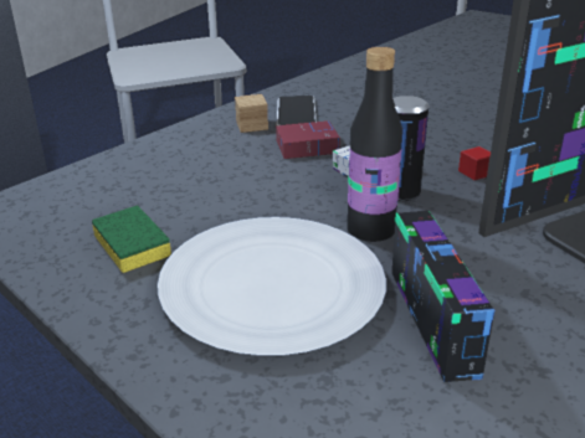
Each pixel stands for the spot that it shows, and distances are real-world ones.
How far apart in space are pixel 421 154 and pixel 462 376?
34.1 cm

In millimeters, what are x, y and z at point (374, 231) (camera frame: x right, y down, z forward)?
(98, 15, 809)

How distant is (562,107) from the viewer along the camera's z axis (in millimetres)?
608

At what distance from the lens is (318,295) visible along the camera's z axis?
719mm

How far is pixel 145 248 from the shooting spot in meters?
0.764

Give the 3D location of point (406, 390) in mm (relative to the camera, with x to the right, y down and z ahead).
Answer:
(102, 155, 610)

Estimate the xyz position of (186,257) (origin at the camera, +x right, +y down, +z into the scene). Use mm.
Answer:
(-126, 46, 767)

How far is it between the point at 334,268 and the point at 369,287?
2.21 inches

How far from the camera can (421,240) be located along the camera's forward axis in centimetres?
67.2

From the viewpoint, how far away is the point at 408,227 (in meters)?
0.692

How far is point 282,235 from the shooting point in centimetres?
81.2

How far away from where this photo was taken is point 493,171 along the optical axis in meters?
0.607

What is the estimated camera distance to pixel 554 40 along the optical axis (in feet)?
1.851

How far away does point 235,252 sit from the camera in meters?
0.789
